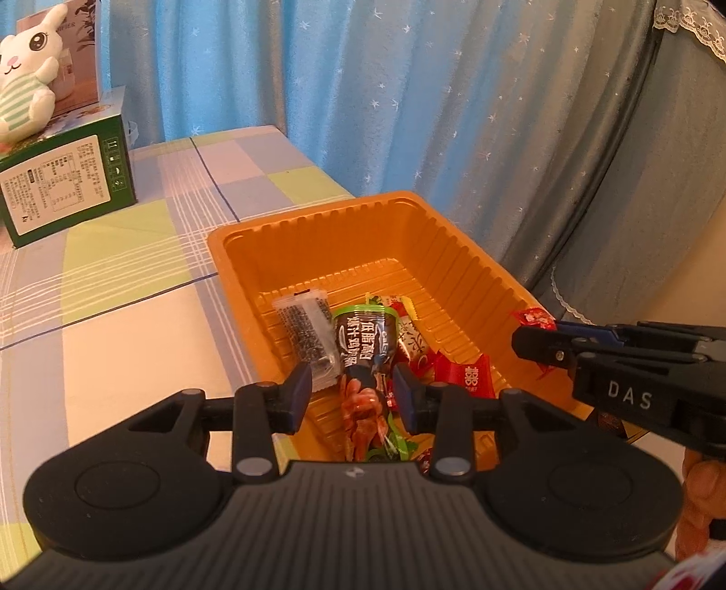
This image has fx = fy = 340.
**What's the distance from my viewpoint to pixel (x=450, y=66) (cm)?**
65.7 cm.

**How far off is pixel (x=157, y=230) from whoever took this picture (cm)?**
33.8 cm.

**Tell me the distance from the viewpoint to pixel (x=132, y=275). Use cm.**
28.7 cm.

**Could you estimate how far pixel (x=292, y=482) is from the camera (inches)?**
2.2 in.

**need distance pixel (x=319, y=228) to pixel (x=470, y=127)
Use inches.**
28.0 in.

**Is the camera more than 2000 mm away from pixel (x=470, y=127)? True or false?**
False.

